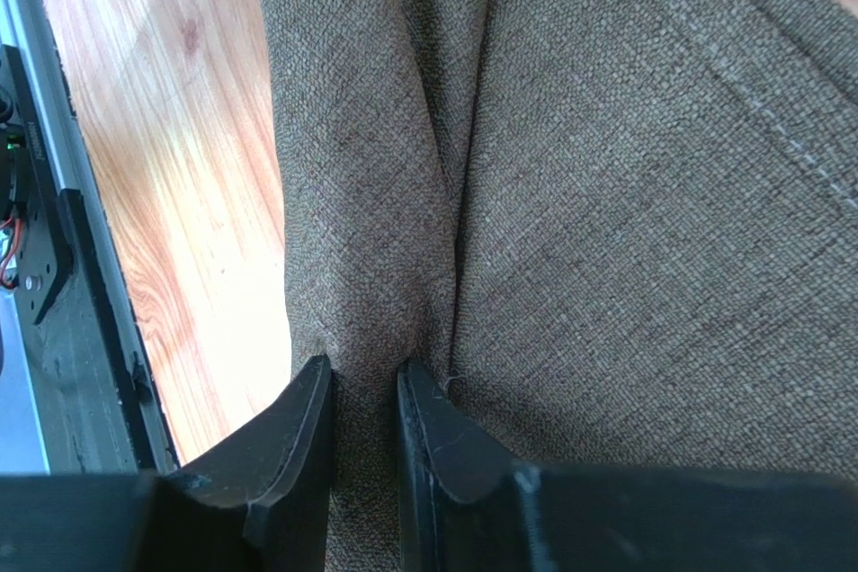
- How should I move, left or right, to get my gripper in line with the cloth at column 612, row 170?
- Right
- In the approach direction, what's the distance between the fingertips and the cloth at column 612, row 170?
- ~1.5 cm
